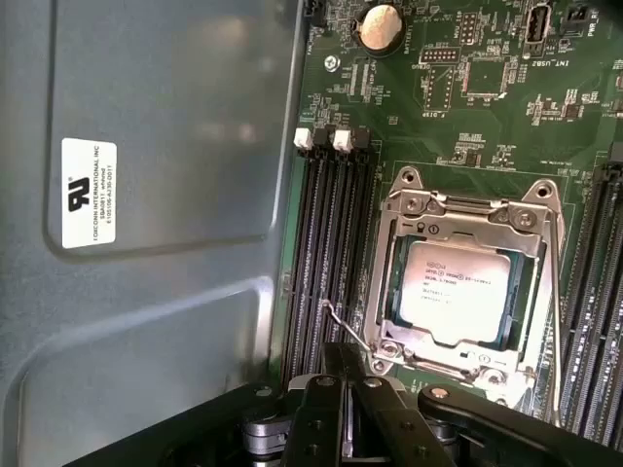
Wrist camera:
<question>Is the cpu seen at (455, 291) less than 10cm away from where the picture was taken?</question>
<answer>No.</answer>
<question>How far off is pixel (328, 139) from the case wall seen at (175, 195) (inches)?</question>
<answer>2.9in.</answer>
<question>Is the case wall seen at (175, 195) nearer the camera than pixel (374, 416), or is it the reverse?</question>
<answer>Pixel (374, 416).</answer>
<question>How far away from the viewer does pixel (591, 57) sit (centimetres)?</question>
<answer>14.7cm.</answer>
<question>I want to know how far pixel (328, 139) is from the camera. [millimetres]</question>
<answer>177mm.</answer>
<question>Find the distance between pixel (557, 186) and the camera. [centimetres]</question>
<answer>15.4cm.</answer>
